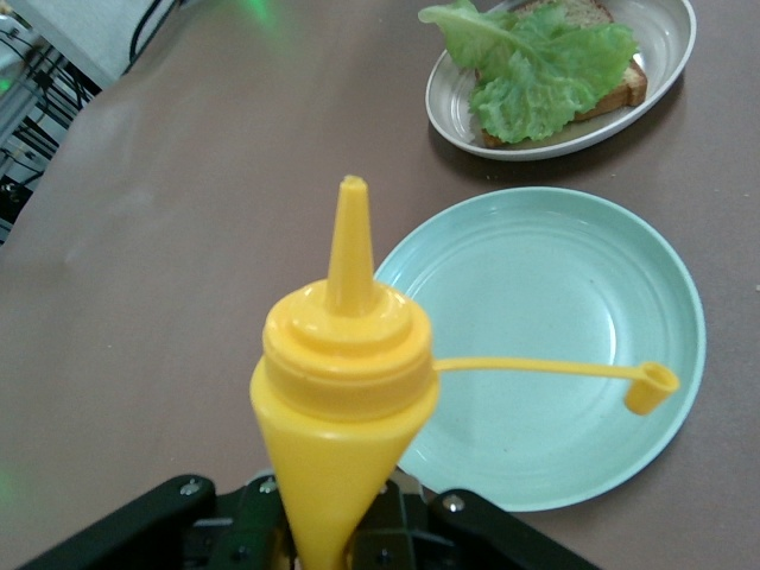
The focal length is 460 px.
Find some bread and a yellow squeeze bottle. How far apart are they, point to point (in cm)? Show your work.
Bread: pixel (632, 89), depth ~ 31.6 cm
Yellow squeeze bottle: pixel (344, 382), depth ~ 9.6 cm
Gap across the image ~ 24.0 cm
Depth gap = 31.6 - 9.6 = 22.0 cm
Distance = sqrt(gap across the image**2 + depth gap**2) = sqrt(24.0**2 + 22.0**2) = 32.6 cm
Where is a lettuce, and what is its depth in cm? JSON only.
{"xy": [544, 68], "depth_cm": 33.0}
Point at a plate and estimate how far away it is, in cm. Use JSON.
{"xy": [552, 273], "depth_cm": 29.1}
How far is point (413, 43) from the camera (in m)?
0.495
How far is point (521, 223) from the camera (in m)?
0.310
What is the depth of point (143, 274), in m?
0.499
